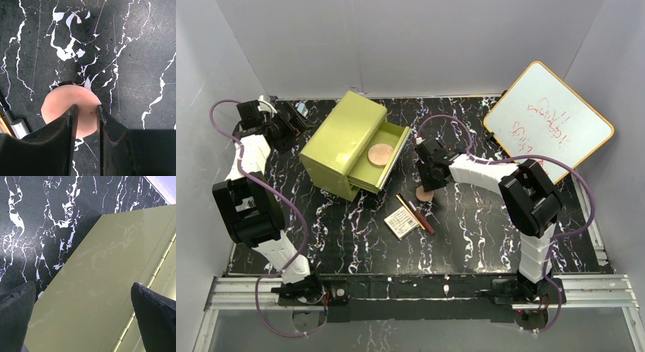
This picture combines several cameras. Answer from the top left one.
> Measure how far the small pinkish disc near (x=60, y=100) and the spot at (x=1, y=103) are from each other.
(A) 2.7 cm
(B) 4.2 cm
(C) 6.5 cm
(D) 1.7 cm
C
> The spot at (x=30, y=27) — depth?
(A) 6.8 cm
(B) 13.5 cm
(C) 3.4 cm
B
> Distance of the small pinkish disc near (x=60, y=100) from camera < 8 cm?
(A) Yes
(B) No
B
